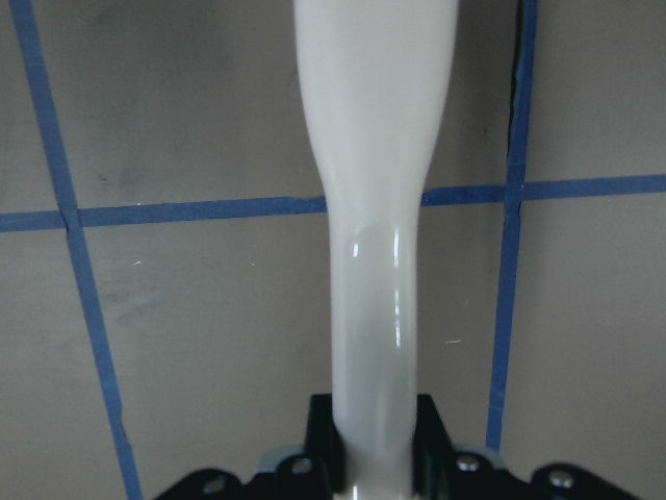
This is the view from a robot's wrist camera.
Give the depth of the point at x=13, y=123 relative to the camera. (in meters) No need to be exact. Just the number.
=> 0.24
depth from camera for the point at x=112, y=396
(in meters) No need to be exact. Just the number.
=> 0.29
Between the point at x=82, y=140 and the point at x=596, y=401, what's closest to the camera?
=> point at x=82, y=140
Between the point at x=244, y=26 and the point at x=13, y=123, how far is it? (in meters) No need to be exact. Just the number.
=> 0.13
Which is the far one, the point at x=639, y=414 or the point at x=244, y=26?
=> point at x=639, y=414
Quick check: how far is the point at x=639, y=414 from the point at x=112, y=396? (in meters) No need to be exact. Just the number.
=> 0.34
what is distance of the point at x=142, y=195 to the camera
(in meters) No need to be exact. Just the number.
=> 0.25
